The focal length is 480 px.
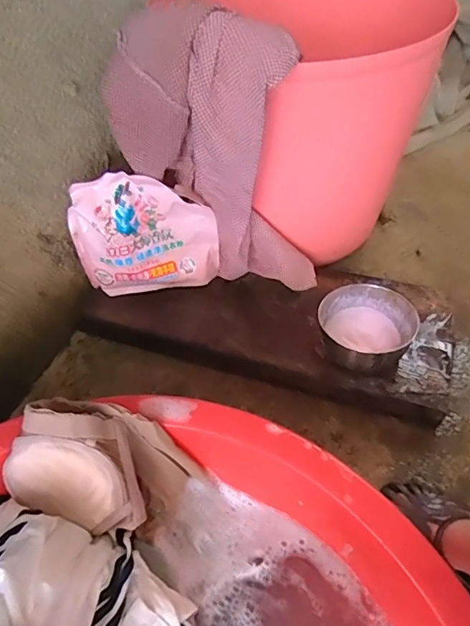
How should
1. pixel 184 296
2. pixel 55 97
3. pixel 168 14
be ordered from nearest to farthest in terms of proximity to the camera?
1. pixel 168 14
2. pixel 55 97
3. pixel 184 296

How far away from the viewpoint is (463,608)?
1.365 feet

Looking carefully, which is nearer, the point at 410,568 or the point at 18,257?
the point at 410,568

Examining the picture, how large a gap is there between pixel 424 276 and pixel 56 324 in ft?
2.208

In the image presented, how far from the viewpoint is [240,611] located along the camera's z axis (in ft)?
1.616

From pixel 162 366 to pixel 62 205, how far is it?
11.45 inches

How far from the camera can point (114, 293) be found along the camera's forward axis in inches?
31.57

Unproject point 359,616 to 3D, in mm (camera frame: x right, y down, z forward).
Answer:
(125, 304, 484)

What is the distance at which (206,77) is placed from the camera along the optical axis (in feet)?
1.827

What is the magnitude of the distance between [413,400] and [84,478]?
44.3 centimetres

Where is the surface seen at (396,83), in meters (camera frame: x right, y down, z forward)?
(0.218, -0.310, 0.652)

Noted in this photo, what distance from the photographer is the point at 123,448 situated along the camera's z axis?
51.2 cm

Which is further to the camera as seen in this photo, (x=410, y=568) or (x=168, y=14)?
(x=168, y=14)

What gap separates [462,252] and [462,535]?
1.969 ft

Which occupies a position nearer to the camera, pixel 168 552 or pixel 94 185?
pixel 168 552

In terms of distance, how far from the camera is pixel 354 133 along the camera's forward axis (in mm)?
726

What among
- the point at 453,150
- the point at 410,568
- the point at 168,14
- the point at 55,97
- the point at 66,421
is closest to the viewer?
the point at 410,568

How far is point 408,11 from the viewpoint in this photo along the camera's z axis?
83.8 centimetres

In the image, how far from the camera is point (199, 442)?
536mm

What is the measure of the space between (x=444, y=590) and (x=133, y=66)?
642mm

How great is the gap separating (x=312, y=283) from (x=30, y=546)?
55.3 cm

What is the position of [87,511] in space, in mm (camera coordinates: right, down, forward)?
(-152, 204, 497)

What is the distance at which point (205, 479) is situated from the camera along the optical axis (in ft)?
1.853
